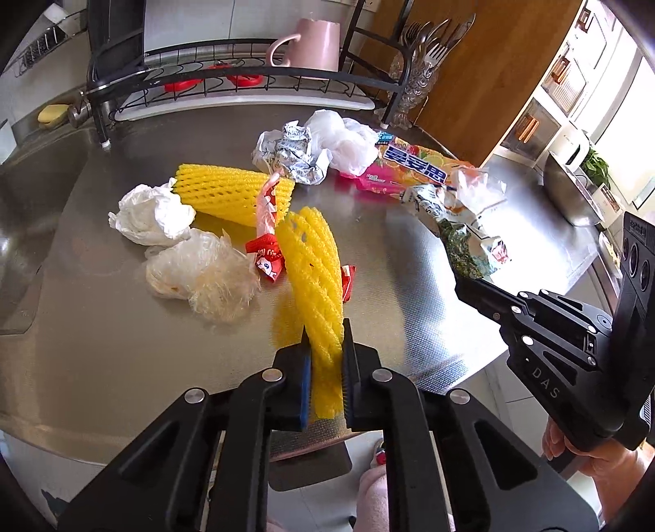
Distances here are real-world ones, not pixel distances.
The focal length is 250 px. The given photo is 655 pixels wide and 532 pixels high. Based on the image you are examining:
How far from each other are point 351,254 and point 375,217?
2.02 inches

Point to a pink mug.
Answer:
(311,41)

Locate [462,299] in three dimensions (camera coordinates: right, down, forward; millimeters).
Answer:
(93, 25, 156)

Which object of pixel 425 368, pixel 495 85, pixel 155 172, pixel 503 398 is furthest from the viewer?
pixel 503 398

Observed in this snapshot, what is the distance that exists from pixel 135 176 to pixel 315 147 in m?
0.18

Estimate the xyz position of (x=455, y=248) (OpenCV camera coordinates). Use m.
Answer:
(0.090, -0.011, 0.163)

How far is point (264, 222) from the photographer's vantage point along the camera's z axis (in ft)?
0.50

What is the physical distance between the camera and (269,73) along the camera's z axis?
0.21 metres

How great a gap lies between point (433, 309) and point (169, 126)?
0.36 metres

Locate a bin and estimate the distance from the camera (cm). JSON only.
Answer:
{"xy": [311, 463], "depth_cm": 48.9}

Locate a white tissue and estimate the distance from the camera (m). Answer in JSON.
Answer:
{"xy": [152, 213], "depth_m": 0.125}

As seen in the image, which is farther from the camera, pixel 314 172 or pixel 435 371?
pixel 314 172

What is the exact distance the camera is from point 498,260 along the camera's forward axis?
0.490ft

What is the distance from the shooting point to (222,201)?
0.528 ft

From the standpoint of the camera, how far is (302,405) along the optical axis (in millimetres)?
67

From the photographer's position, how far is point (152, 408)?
0.10 m

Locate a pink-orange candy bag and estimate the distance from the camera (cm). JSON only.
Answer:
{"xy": [414, 170], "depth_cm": 27.0}

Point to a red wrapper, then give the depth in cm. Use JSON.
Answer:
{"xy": [266, 254], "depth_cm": 16.0}

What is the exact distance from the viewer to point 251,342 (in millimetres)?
142

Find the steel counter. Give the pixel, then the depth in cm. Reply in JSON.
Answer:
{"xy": [123, 327], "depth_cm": 12.1}

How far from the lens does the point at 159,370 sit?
0.12 m

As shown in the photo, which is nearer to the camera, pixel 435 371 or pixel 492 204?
pixel 435 371

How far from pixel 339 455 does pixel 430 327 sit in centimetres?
50.2
